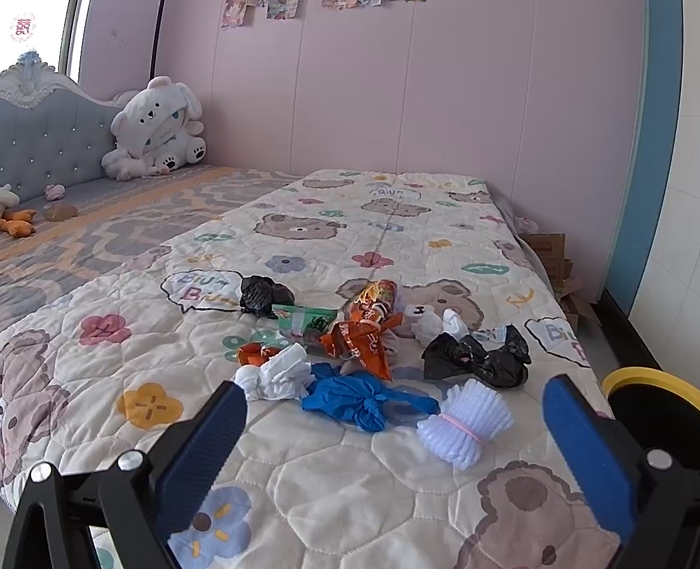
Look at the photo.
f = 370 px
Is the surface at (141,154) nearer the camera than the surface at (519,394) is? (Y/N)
N
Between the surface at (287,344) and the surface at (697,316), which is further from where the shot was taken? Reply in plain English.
The surface at (697,316) is the more distant one.
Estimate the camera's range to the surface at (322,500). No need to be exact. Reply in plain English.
I'd estimate 10 in.
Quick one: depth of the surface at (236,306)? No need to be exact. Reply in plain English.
The camera is 21 in from the surface at (236,306).
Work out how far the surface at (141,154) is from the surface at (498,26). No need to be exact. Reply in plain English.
Around 81 in.
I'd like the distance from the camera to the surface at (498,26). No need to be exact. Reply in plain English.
53 in or so.
